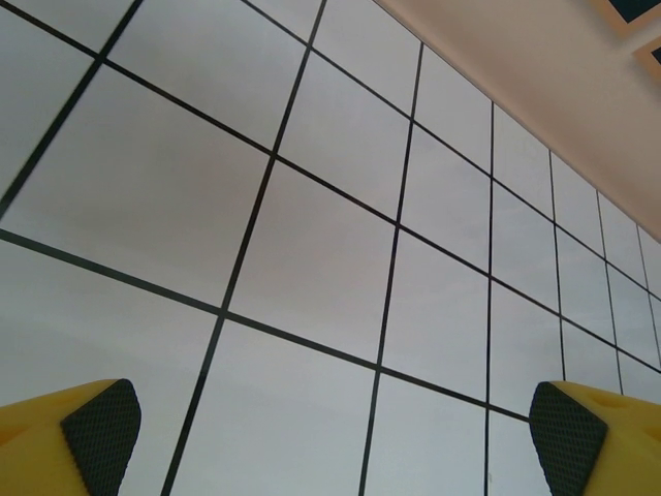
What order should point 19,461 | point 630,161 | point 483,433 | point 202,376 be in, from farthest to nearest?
point 630,161, point 483,433, point 202,376, point 19,461

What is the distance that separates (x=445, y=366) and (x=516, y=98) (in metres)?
0.316

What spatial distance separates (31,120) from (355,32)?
0.788 ft

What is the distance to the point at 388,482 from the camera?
22.4cm

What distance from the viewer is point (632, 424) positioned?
0.069 metres

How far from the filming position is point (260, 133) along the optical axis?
0.801ft

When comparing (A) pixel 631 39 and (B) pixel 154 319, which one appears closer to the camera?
(B) pixel 154 319

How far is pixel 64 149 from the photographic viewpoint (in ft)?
0.597

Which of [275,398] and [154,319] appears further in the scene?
[275,398]

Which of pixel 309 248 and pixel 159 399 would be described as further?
pixel 309 248

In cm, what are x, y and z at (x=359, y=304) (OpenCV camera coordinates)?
(1.9, 3.3, 24.9)

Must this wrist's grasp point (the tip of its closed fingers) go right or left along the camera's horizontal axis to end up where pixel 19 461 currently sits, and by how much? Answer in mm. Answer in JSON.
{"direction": "left", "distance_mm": 48}

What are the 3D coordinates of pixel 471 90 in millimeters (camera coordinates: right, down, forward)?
(140, -157, 398)

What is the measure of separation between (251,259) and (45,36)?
0.143 m

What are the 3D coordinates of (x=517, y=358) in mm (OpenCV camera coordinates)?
(149, 84, 319)

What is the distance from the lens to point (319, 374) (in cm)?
22.0

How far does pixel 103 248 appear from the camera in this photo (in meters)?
0.179

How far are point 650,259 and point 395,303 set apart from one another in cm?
46.6

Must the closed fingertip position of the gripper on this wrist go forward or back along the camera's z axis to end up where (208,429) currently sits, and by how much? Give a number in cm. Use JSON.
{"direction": "forward", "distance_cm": 8.8}

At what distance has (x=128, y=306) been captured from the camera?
0.178m

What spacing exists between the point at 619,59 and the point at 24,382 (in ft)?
1.684

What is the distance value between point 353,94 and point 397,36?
98 mm

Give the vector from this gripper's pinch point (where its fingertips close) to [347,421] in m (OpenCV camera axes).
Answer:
(0.009, 0.058, 0.127)

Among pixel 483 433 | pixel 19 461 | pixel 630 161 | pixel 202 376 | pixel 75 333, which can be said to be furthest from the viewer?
pixel 630 161

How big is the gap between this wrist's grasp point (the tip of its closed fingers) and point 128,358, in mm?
117

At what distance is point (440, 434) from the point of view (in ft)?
0.831

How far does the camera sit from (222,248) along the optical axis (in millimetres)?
210
